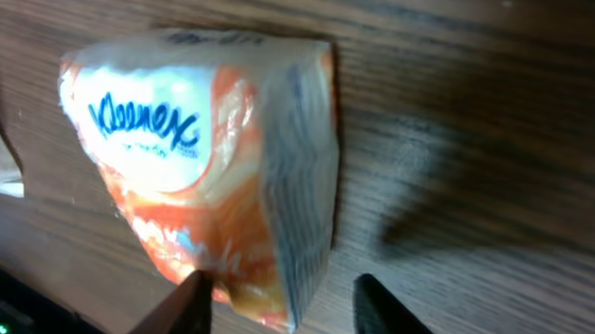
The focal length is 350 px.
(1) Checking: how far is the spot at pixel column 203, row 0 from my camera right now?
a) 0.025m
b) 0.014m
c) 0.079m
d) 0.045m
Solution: c
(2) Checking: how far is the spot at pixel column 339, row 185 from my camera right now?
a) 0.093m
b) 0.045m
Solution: a
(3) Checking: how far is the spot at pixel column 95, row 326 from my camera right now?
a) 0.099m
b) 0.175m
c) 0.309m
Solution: c
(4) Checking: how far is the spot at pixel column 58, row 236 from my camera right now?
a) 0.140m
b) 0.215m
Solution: b
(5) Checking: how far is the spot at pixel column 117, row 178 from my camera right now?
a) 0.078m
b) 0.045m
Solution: a
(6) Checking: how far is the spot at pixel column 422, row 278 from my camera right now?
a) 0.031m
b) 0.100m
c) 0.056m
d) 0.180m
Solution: b
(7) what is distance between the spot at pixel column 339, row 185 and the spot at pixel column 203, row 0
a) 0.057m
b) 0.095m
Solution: a
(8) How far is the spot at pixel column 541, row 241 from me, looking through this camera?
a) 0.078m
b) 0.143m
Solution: a
